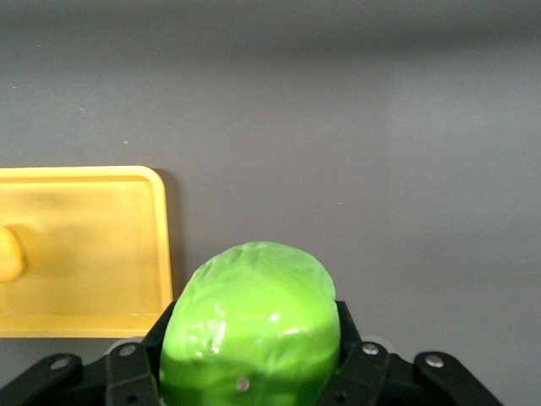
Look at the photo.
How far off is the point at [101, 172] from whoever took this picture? 467 mm.
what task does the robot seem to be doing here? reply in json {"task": "unclear, maybe picking up or placing an item at the yellow tray"}
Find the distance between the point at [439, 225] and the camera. 491 mm.
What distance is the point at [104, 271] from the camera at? 519 mm.
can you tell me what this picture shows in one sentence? a plain grey surface with a yellow tray at the left holding a yellow object, and a shiny bright green rounded thing between black gripper parts at the bottom.
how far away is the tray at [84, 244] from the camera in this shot 514 mm.
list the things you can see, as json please ["yellow tray", "yellow object in the tray", "shiny green rounded thing", "black gripper parts with screws", "grey surface"]
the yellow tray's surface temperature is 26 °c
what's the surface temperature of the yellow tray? 26 °c
